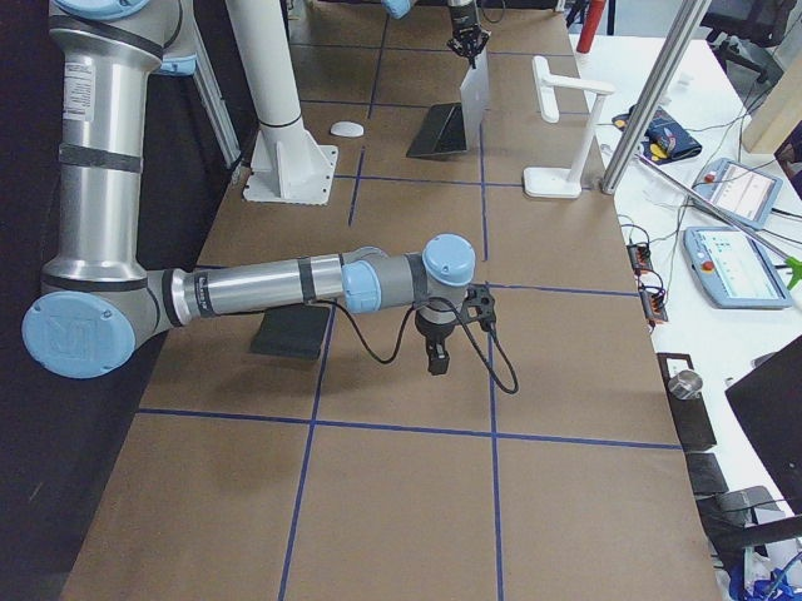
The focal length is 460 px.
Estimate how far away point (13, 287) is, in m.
0.774
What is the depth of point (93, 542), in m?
0.890
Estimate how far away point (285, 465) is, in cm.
97.4
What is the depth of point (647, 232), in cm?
142.8
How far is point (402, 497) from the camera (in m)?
0.934
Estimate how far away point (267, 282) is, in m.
0.747
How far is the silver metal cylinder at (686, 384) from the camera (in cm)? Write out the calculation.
Actual span ≈ 8.0 cm
Edges: (671, 378), (701, 391)
Apparent span = √((701 − 671)² + (391 − 378)²) = 33 px
Distance from the camera = focal length × actual span ÷ apparent span = 460 × 8.0 ÷ 33 = 111.5 cm
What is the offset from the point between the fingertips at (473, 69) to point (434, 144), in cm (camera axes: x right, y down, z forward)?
-10.7, 18.2, 13.7
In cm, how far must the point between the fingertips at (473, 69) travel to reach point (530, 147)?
33.9
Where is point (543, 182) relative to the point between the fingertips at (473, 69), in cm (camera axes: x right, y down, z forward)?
22.6, 32.7, 4.9
